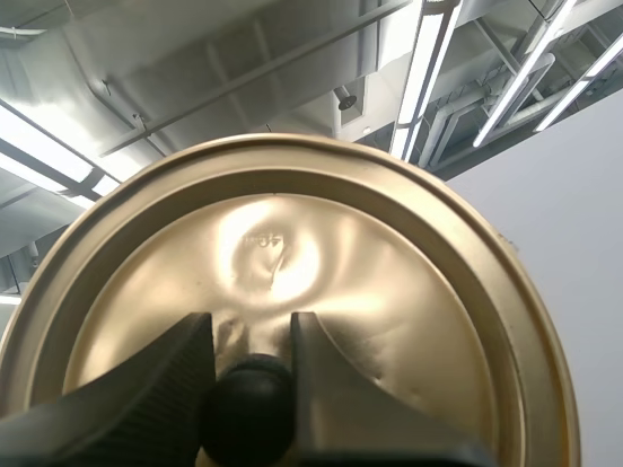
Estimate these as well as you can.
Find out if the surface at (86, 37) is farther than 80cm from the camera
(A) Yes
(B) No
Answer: A
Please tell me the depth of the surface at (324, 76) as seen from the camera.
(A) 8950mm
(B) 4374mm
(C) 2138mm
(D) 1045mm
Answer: C
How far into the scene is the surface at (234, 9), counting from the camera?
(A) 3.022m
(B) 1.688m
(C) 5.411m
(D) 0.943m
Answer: B
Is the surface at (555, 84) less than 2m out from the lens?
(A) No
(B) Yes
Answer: A
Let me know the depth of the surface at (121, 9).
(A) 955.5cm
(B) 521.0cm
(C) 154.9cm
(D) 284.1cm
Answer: C
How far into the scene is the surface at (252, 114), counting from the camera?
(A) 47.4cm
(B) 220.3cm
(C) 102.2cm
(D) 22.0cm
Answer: B
